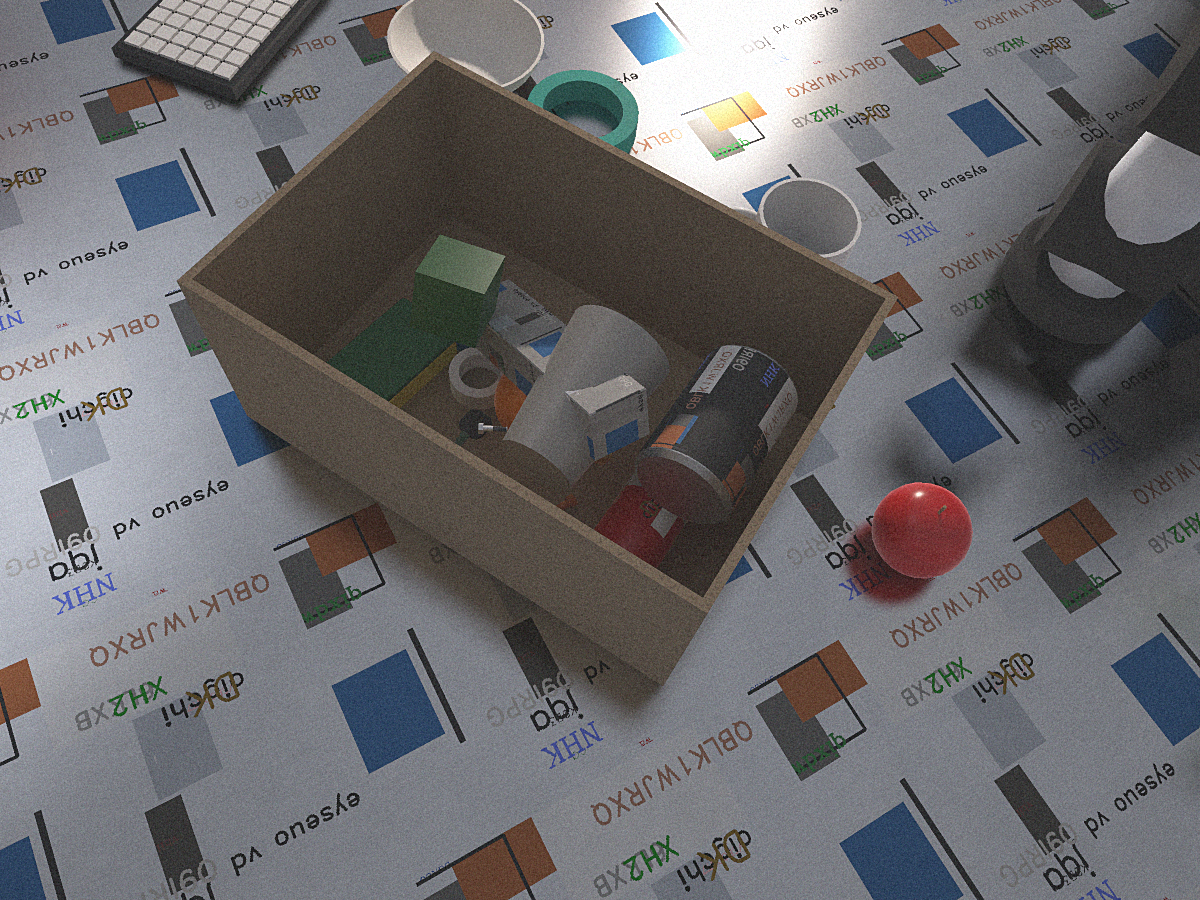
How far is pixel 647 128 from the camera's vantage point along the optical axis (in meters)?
0.90

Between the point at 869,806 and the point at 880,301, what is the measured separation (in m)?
0.34

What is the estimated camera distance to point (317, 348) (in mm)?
748

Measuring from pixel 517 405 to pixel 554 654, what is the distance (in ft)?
0.59

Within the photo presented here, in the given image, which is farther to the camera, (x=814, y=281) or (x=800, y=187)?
(x=800, y=187)

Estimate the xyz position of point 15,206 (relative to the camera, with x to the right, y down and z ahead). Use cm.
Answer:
(-50.2, -20.9, 79.5)

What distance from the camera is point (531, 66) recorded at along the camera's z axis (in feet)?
2.84

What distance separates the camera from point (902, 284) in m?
0.83

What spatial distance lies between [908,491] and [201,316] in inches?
19.76

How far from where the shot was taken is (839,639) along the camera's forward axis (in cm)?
67.7

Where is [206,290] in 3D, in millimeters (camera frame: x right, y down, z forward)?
(-242, -98, 570)

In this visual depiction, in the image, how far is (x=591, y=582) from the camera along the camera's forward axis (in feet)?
1.86

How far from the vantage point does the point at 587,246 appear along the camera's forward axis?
74.8 centimetres

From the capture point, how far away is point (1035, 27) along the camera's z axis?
3.335 ft

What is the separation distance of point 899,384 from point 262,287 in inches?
20.15

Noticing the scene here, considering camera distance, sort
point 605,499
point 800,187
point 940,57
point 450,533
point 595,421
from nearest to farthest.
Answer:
point 595,421, point 450,533, point 605,499, point 800,187, point 940,57

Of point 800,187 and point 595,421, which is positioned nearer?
point 595,421
